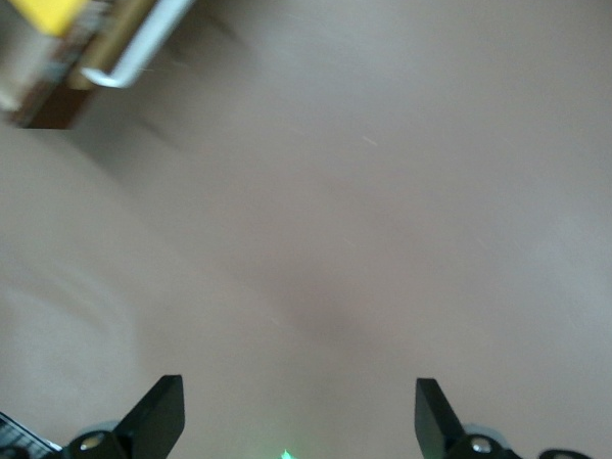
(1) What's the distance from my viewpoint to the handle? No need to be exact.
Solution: Looking through the camera, the handle is about 0.40 m away.
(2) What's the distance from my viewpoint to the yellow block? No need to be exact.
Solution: Looking through the camera, the yellow block is about 0.37 m away.
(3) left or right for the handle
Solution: With respect to the fingers, the handle is located on the left.
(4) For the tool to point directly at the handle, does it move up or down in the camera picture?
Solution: Aiming the end effector at the handle requires, in the camera image, a move up.
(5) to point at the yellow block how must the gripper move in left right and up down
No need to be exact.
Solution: The gripper is lined up with the yellow block once it moves 0.25 m to the left and 0.25 m up.
